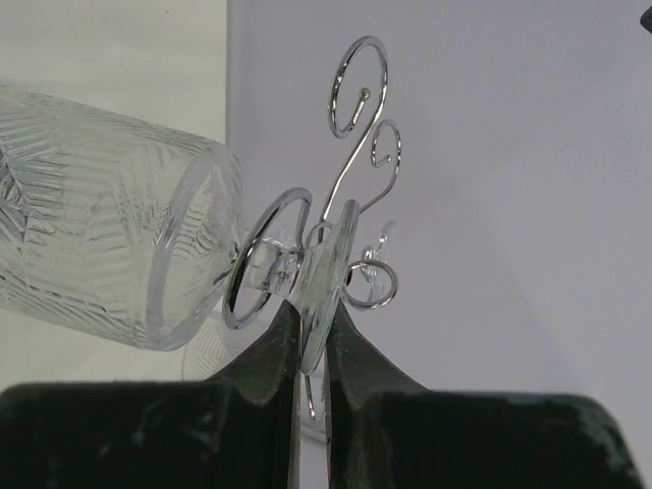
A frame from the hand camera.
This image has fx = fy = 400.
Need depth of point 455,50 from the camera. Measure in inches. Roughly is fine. 20 in
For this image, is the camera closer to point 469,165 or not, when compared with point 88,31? No
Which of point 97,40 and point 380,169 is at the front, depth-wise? Point 97,40
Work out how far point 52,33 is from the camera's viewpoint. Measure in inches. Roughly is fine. 14 in
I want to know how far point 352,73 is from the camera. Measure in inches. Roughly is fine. 23 in
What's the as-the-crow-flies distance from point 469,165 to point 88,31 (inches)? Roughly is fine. 19 in
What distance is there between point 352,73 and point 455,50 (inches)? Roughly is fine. 6 in
